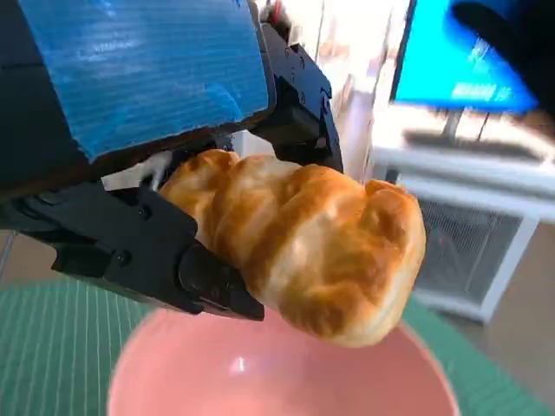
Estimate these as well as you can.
When the surface at 295,380 and the surface at 440,178 are compared by distance to the camera, the closer is the surface at 295,380.
The camera is separated from the surface at 91,362 by 11.6 inches.
The z-distance from the camera to the surface at 381,178 is 41.0 inches.
Looking through the camera, the surface at 342,402 is about 9.8 inches away.
The camera is separated from the surface at 414,91 by 38.3 inches.
In camera coordinates, the surface at 500,141 has a depth of 43.8 inches.
